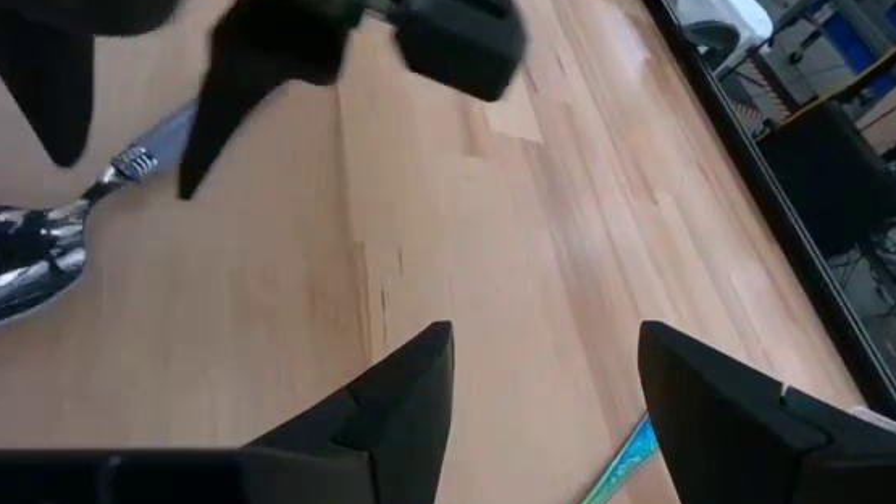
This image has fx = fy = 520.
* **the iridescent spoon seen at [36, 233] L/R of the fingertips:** left
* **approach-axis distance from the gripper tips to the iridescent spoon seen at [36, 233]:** 0.053 metres
